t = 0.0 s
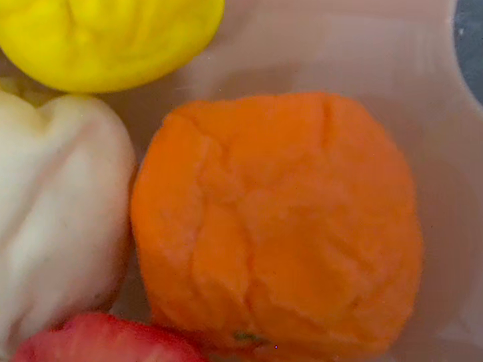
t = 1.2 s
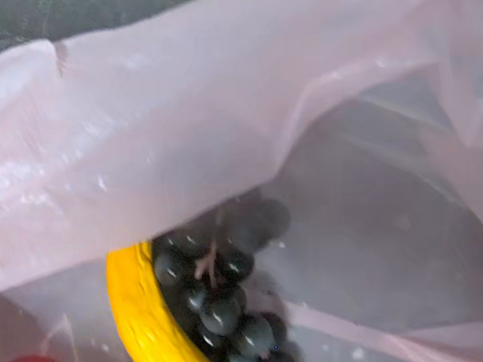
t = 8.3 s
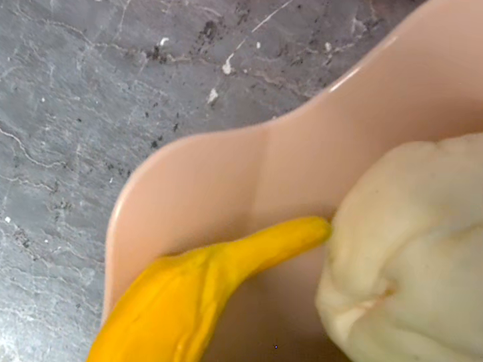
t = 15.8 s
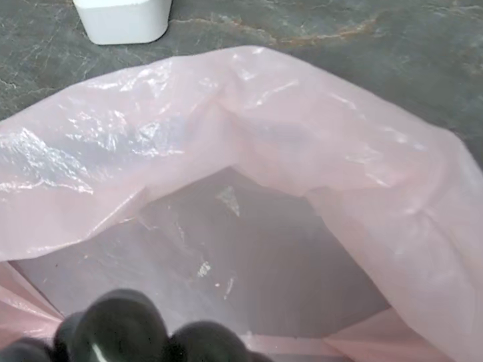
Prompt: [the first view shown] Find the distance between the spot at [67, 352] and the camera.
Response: 8.2 cm

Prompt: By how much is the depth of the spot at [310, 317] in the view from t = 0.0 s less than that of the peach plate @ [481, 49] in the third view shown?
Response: 5.2 cm

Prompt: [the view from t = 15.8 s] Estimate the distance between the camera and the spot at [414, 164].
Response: 18.5 cm

